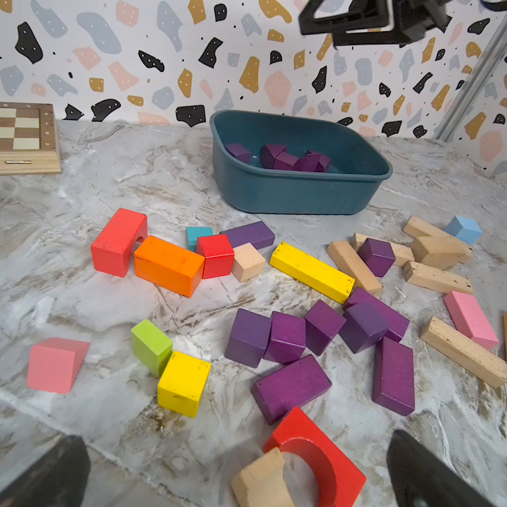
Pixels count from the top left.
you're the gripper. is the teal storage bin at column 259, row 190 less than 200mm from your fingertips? no
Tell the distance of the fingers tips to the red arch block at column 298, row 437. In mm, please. My estimate: 112mm.
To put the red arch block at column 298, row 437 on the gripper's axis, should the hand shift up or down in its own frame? The gripper should go down.
